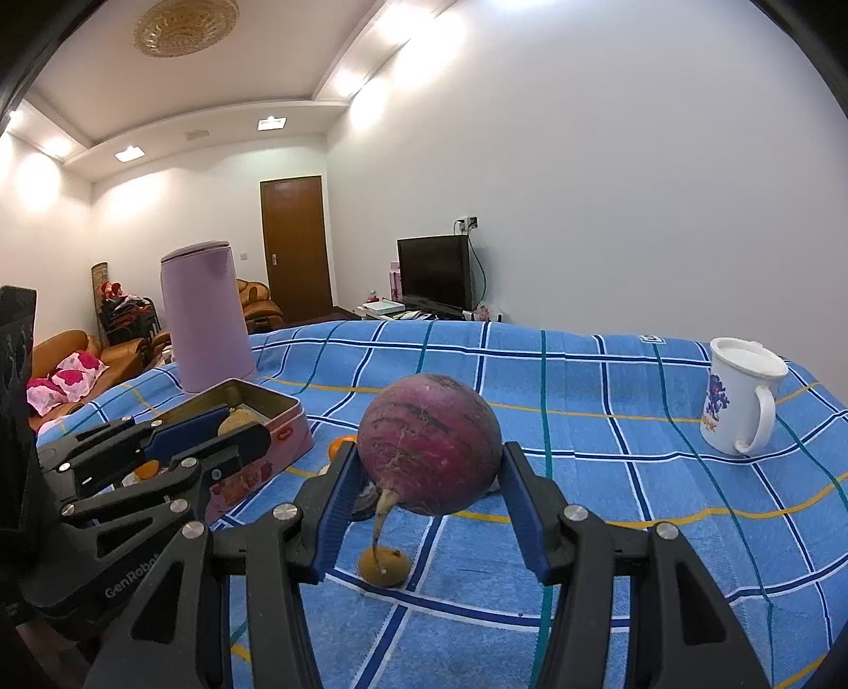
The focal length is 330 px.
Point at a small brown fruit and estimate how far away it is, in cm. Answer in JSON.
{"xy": [382, 566], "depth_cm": 15.3}
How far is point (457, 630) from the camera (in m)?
0.127
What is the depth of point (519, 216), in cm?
151.8
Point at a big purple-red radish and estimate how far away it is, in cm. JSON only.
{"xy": [429, 439], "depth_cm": 9.5}
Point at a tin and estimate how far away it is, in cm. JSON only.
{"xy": [276, 423], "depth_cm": 25.7}
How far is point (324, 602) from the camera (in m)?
0.143
